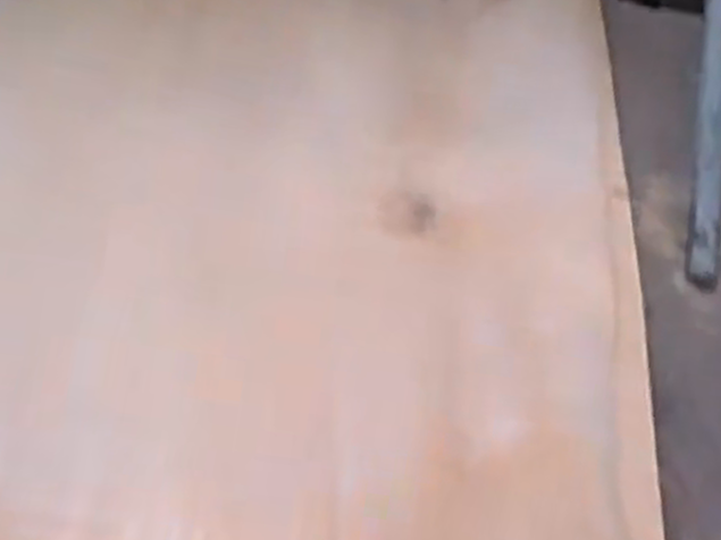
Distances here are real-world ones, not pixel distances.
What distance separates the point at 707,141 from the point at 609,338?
26.1 cm

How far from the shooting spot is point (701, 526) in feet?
2.224

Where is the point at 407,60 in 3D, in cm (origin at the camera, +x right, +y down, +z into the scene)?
(6.1, -26.6, 112.9)

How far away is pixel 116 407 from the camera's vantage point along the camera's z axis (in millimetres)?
724

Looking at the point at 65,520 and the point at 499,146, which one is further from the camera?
the point at 499,146

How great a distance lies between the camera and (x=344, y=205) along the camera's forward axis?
2.934ft

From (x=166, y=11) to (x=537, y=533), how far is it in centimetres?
88.3

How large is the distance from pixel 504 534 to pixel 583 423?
121 millimetres

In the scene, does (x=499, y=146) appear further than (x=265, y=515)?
Yes

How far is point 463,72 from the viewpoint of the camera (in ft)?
3.617

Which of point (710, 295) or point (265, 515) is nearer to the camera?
point (265, 515)

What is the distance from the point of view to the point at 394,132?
0.989 metres

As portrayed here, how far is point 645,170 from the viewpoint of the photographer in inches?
41.00

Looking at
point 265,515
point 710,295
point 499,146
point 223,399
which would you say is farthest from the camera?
point 499,146

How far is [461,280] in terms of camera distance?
0.814m

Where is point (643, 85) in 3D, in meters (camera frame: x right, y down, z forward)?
(0.383, -0.247, 1.184)

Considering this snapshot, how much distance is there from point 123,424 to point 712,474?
19.05 inches

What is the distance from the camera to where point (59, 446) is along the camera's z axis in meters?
0.702

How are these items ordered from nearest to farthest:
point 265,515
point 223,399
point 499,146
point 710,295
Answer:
point 265,515 < point 223,399 < point 710,295 < point 499,146

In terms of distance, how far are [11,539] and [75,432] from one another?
0.310ft

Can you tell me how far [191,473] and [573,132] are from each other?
57.7cm

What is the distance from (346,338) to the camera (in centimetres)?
76.9

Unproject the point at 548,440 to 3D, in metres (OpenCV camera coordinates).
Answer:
(0.150, 0.136, 0.688)
